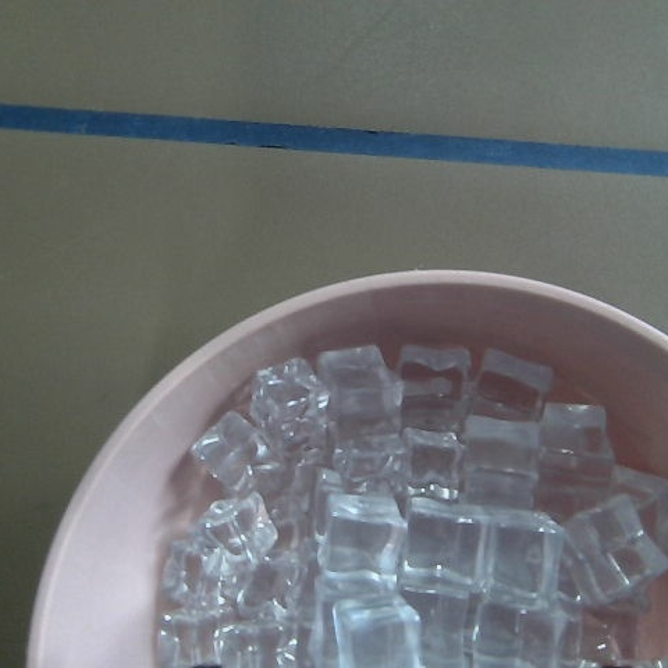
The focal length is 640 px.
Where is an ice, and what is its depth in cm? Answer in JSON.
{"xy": [376, 629], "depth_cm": 19.4}
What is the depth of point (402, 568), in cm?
19.7
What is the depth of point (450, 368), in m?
0.211
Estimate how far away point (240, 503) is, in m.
0.205
